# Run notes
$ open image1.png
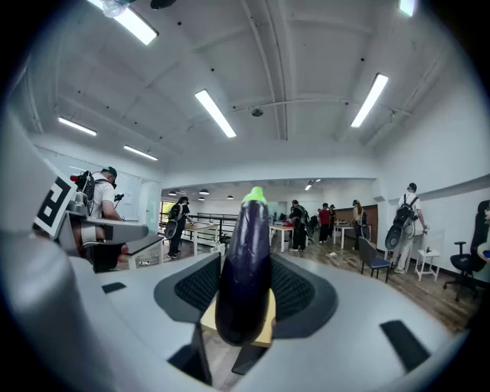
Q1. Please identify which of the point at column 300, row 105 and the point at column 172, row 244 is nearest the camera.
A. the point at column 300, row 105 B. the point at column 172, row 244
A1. A

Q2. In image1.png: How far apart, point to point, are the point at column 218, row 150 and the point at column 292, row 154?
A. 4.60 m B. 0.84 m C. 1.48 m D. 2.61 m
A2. D

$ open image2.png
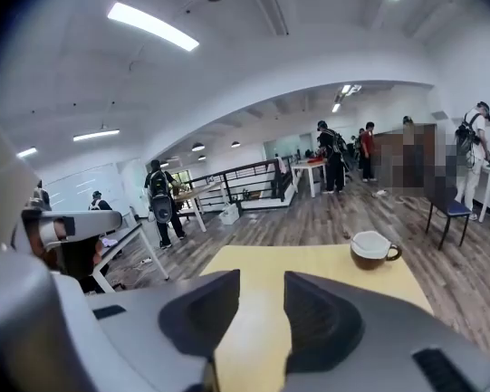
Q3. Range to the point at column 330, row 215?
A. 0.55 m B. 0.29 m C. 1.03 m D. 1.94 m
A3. D

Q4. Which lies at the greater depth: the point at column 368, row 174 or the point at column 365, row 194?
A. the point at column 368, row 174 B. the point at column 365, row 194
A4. A

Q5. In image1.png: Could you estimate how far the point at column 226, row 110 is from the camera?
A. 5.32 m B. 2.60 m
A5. B

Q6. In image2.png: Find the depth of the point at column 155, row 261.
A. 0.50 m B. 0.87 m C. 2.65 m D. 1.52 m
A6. D

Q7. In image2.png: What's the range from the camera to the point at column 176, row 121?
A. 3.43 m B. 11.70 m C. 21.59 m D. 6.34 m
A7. A

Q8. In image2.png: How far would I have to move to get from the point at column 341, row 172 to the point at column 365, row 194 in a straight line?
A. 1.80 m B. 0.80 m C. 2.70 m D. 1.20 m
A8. B

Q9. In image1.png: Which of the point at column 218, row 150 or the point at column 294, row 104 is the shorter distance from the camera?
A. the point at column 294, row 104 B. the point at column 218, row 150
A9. A

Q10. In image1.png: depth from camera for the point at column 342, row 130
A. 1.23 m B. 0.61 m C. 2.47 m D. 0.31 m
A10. C

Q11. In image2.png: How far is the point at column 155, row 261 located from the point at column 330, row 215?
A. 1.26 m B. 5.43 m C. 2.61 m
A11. C

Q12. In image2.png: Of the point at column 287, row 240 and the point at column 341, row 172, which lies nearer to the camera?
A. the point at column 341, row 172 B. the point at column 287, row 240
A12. B

